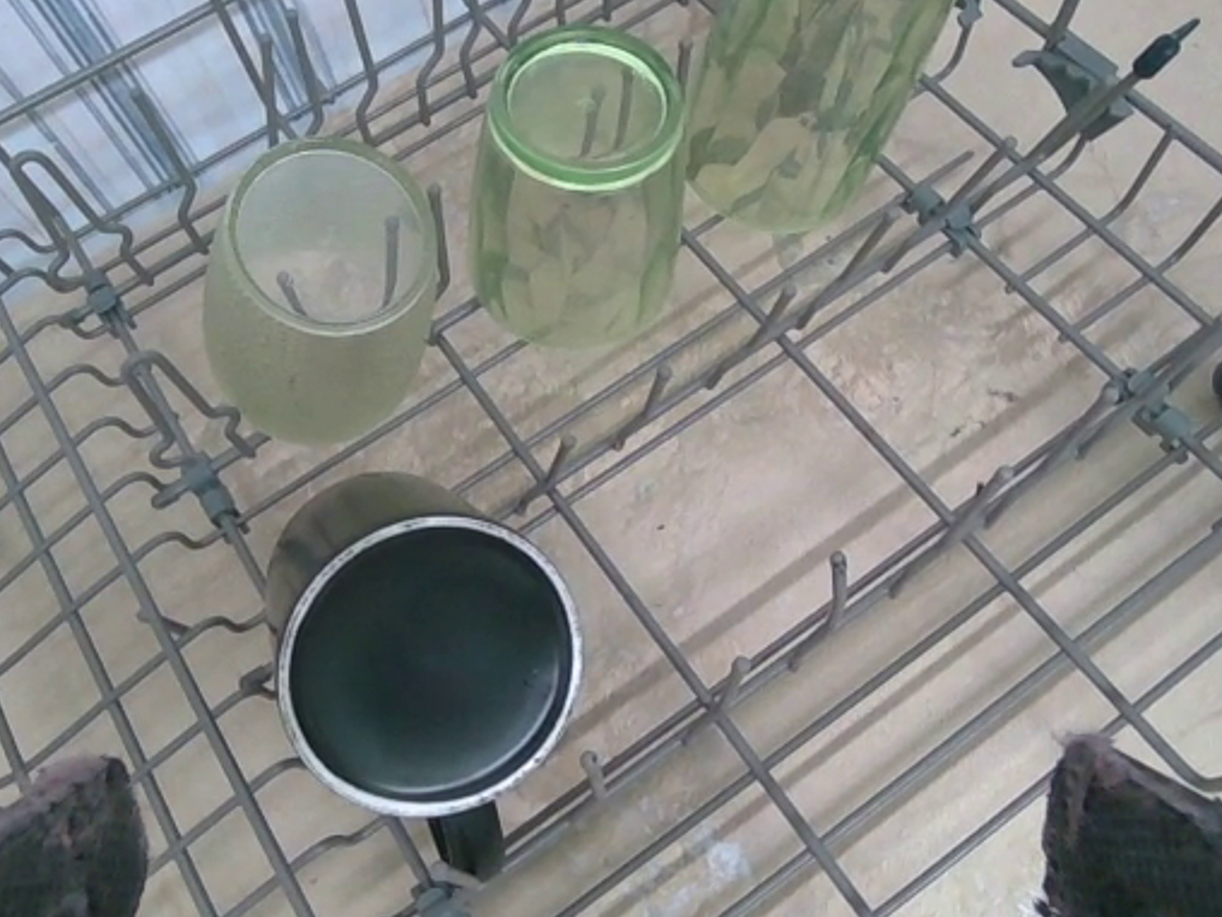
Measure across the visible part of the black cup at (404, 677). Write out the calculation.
Real size: about 7.8 cm
Opposite edges: (336, 790), (498, 525)
Size in the image = sqrt((498 - 336)^2 + (790 - 525)^2) = 311 px
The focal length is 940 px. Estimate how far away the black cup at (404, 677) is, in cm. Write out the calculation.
Depth = focal length * real size / size in the image = 940 * 7.8 / 311 = 23.6 cm
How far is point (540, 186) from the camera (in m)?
0.29
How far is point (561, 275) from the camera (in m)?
0.32
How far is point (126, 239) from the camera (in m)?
0.39
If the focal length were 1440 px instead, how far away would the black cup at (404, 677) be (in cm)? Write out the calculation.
Depth = focal length * real size / size in the image = 1440 * 7.8 / 311 = 36.1 cm
